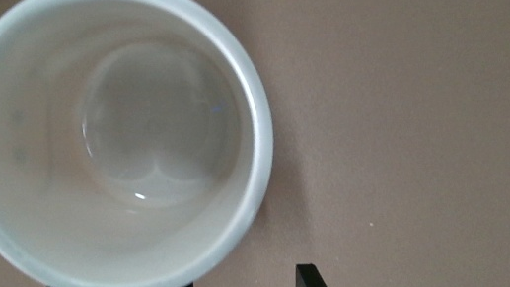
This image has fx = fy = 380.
So if I just push forward from here, do I pass within 2 inches of the cup at pixel 110,122?
a: No b: Yes

a

From the fingertips, how far forward (along the gripper axis) is the cup at pixel 110,122?
a: 0.7 inches b: 1.6 inches c: 1.0 inches d: 2.4 inches

b

